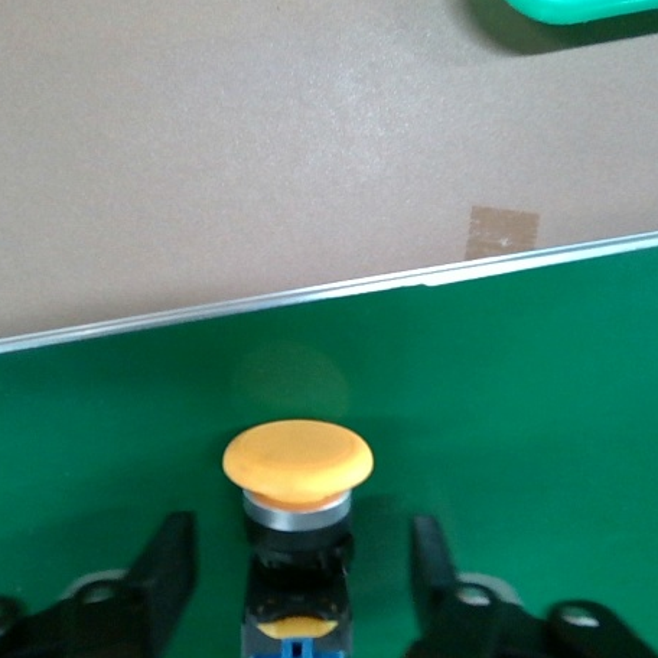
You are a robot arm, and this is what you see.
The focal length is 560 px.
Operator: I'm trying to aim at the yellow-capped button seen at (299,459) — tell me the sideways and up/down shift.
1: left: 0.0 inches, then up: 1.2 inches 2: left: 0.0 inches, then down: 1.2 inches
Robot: 1
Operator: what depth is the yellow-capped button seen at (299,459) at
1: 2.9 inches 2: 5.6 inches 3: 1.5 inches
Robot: 2
